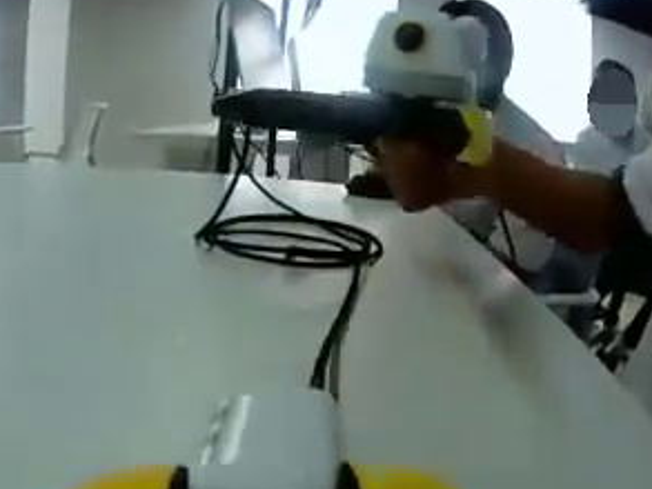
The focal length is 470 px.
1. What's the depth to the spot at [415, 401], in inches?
7.5 inches
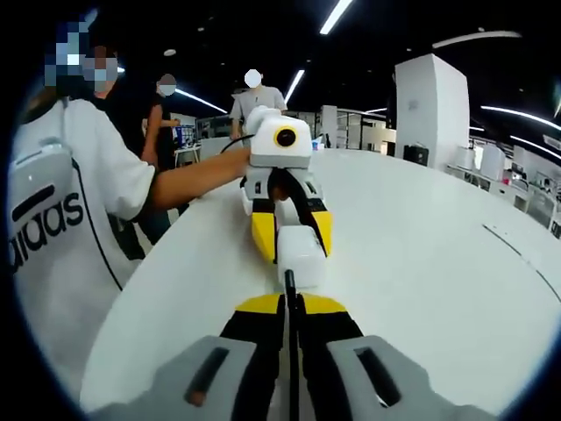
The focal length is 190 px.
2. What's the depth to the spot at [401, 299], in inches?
5.0 inches
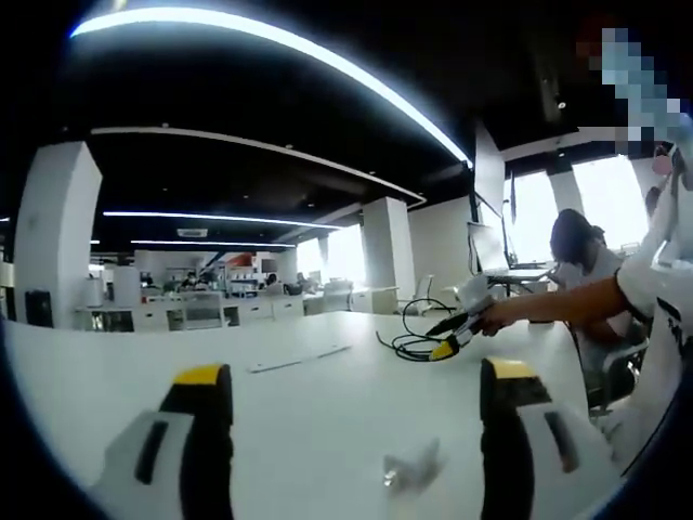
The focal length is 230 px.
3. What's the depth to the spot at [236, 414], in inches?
9.9 inches
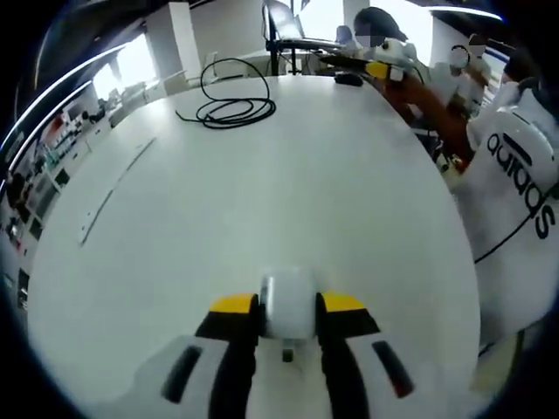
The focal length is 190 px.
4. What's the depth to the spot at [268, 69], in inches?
68.2 inches
